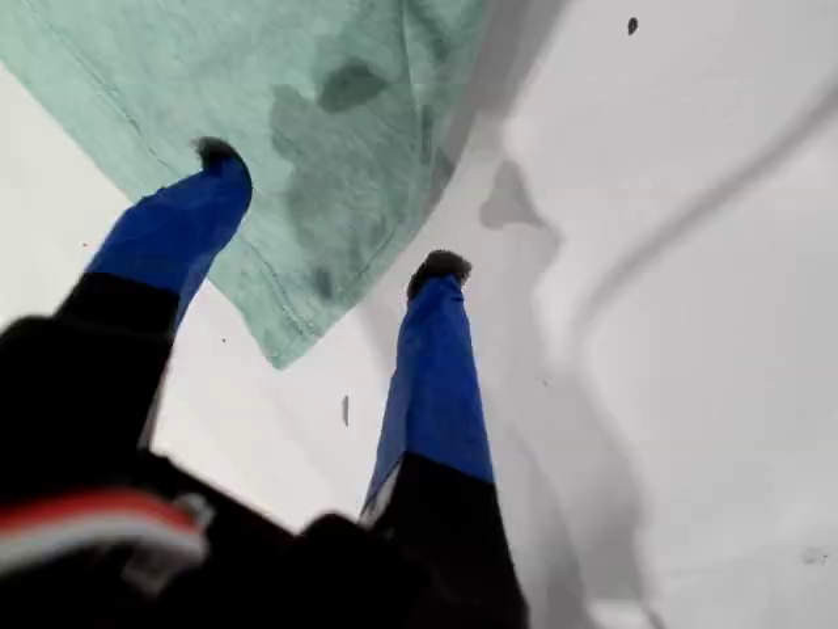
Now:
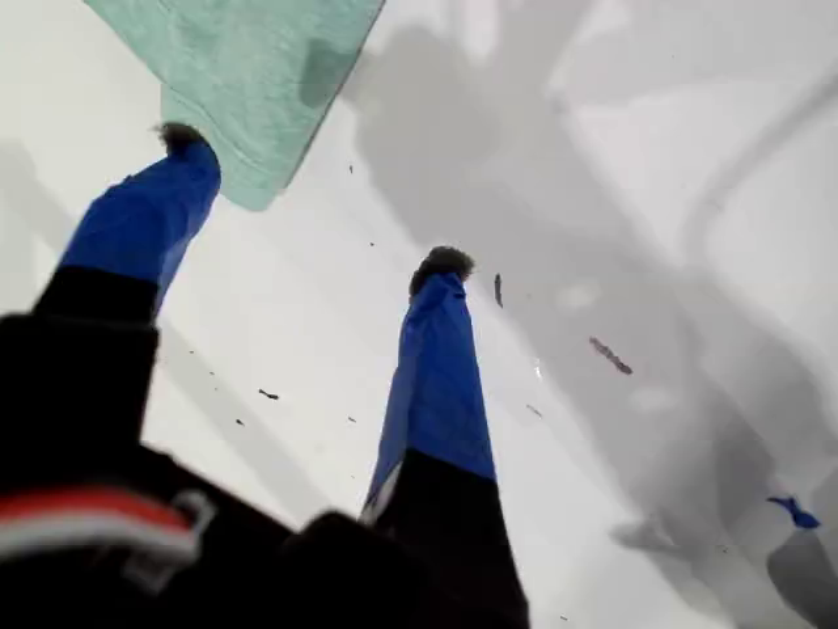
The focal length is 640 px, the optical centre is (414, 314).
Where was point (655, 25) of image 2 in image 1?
[490, 238]
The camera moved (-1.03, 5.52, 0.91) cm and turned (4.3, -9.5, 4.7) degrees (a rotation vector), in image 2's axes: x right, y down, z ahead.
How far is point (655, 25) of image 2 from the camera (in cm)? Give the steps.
In image 1: (490, 238)
Lens distortion: small
With the camera's turn undone = (490, 238) rotated by (-4.3, 9.5, -4.7) degrees = (595, 274)
Parallax in y = 274 - 25 = 249 px
Pixels from centre = 274 - 314 = -40 px
Depth = (focal length * move down - pixels from centre * move ahead) / parallax = (640 * 5.52 - (-40) * 0.91) / 249 = (3532.8 - (-36.4)) / 249 = 3569.2 / 249 = 14.3 cm
